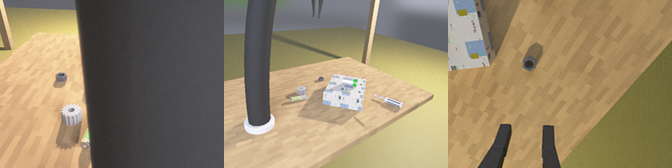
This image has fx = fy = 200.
<question>Would the nut at (527, 67) be farther from the viewpoint than the spot at (636, 95)?</question>
<answer>Nope</answer>
<question>Depth estimate for the spot at (631, 133), please.</question>
<answer>141.6 cm</answer>
<question>Looking at this photo, what's the depth of the spot at (475, 122)?</question>
<answer>45.0 cm</answer>
<question>depth check: the spot at (507, 5) vs the spot at (645, 120), which is farther</question>
<answer>The spot at (645, 120)</answer>
<question>What's the z-distance of the spot at (665, 38) from the camera?</question>
<answer>41.6 cm</answer>
<question>Estimate the distance from the camera to the spot at (503, 36).</question>
<answer>38.4 cm</answer>
